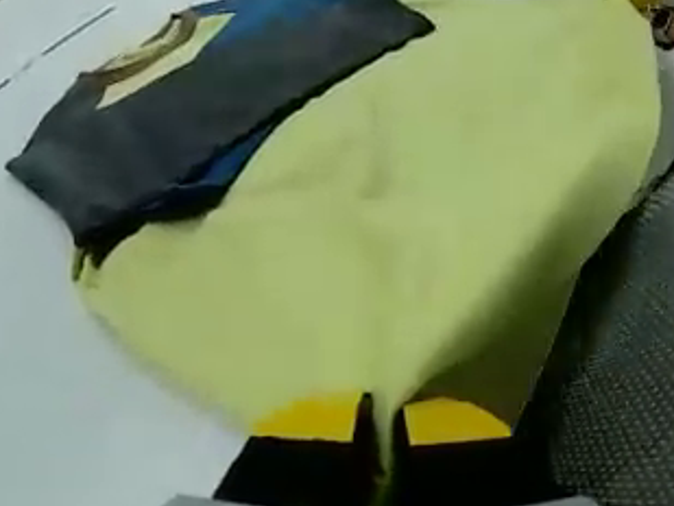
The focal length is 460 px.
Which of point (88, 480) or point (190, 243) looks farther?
point (190, 243)

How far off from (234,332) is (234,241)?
0.047 meters

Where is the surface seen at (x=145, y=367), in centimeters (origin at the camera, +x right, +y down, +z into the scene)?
(-8.3, 5.1, 18.3)

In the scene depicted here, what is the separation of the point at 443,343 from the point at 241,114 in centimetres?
19.6

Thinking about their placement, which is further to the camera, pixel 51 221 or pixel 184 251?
pixel 51 221

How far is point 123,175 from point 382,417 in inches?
8.25

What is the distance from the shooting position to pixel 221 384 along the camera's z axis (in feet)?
0.532

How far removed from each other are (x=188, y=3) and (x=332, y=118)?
32.3 centimetres

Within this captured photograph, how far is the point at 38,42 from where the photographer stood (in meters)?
0.453

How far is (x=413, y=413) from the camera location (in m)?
0.106

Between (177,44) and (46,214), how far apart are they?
7.32 inches

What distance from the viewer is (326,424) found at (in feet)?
0.328

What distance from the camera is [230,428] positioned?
6.45 inches

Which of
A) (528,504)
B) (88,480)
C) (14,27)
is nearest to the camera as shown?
(528,504)

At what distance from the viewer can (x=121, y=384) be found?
179 mm

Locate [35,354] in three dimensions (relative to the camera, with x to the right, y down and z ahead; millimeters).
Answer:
(-150, 54, 190)

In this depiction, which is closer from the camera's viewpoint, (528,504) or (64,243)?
(528,504)

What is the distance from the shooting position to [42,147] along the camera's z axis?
0.285 meters

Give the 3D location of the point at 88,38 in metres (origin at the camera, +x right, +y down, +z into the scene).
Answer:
(-0.287, -0.231, 0.423)

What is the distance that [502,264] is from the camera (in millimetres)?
138

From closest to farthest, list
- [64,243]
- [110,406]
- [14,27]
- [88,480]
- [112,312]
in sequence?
[88,480] < [110,406] < [112,312] < [64,243] < [14,27]

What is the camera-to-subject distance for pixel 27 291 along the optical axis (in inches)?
8.47
